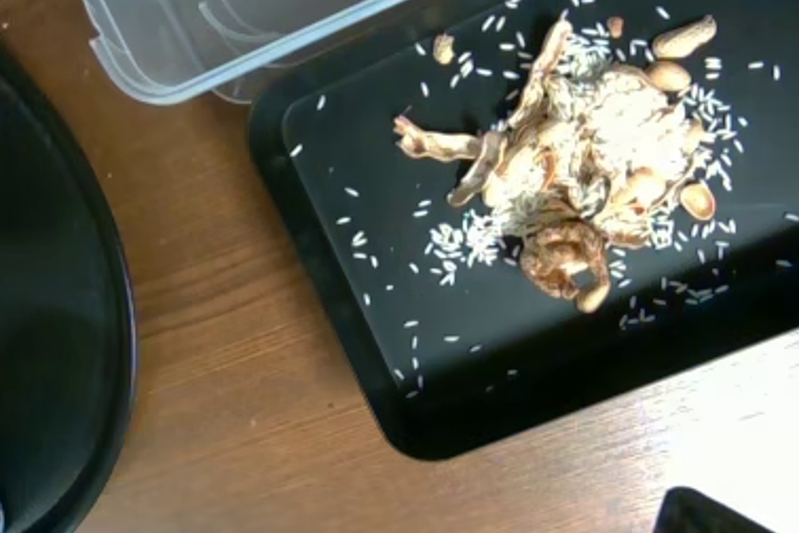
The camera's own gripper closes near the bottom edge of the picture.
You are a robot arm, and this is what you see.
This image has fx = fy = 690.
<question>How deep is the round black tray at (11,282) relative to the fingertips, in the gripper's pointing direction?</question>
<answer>24.6 cm</answer>
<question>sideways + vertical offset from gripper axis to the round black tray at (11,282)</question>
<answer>left 16.2 cm, down 8.1 cm</answer>
